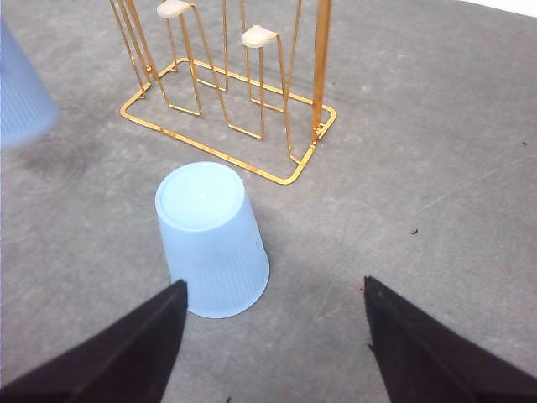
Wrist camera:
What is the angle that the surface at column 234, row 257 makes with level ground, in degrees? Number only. 82
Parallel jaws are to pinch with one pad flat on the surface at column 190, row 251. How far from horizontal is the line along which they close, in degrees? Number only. 10
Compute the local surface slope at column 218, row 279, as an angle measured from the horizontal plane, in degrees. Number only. 82
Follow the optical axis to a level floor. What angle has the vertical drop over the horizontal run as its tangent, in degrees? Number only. 54
